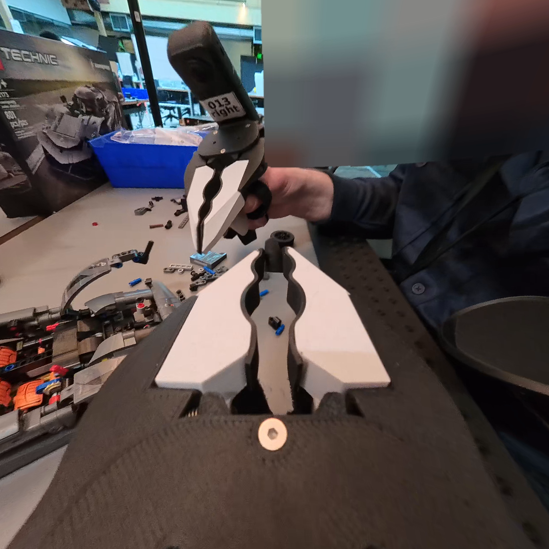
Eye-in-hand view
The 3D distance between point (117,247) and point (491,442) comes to 19.4 inches.
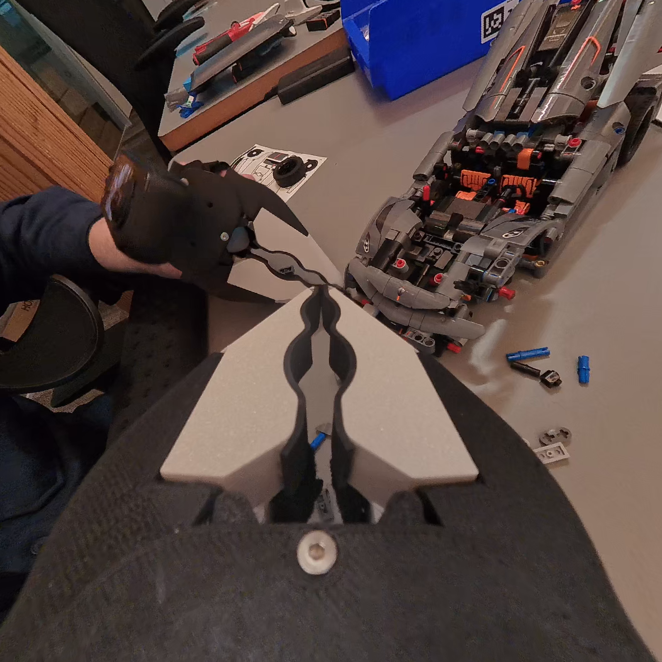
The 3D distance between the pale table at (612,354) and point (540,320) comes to 1.6 inches.
